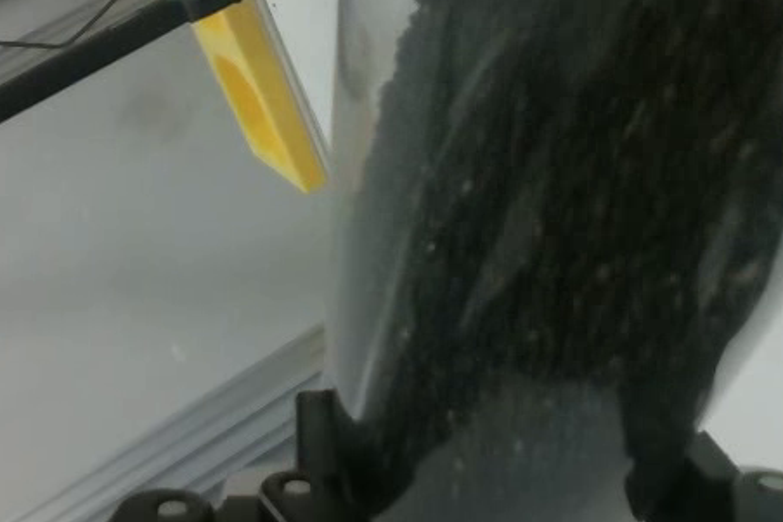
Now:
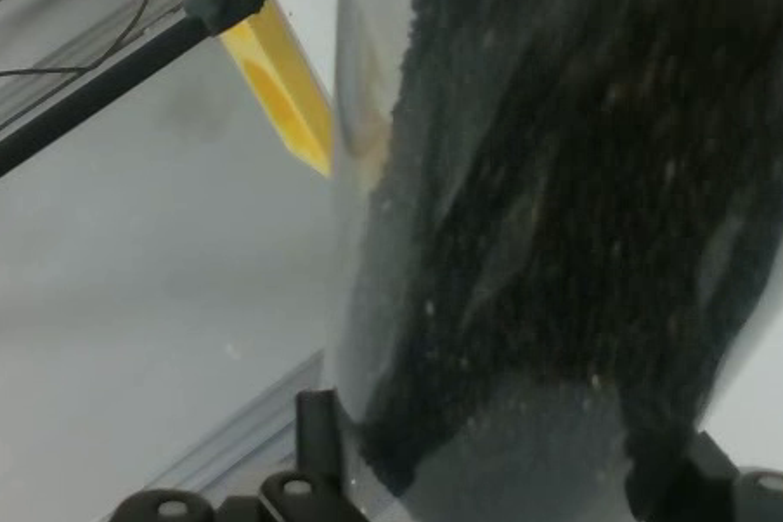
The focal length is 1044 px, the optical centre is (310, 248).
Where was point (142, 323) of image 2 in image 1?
[87, 317]
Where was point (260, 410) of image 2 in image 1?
[204, 410]
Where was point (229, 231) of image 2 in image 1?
[184, 231]
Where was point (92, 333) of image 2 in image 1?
[34, 323]
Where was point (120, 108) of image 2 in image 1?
[80, 101]
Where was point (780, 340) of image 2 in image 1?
[753, 354]
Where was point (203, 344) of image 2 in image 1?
[149, 342]
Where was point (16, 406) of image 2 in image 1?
out of view
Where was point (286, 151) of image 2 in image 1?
[247, 157]
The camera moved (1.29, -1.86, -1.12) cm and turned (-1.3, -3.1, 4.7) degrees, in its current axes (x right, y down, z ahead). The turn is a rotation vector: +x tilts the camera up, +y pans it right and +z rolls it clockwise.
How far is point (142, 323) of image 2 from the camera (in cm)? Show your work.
In image 1: (87, 317)
Lens distortion: small
With the camera's turn undone = (87, 317) rotated by (1.3, 3.1, -4.7) degrees = (151, 308)
Disparity in y = 308 − 323 = -15 px
Pixels from centre = 308 − 248 = 60 px
Depth = (focal length × move down − pixels from centre × move ahead) / disparity = (1044 × (-1.86) − 60 × (-1.12)) / (-15) = (-1941.84 − (-67.2)) / (-15) = -1874.64 / (-15) = 125.0 cm
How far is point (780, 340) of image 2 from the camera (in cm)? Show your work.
In image 1: (753, 354)
Lens distortion: small
With the camera's turn undone = (753, 354) rotated by (1.3, 3.1, -4.7) degrees = (827, 293)
Disparity in x = 827 − 780 = 47 px
Pixels from centre = 827 − 310 = 517 px
Depth = (focal length × move right − pixels from centre × move ahead) / disparity = (1044 × 1.29 − 517 × (-1.12)) / 47 = (1346.76 − (-579.04)) / 47 = 1925.8 / 47 = 41.0 cm
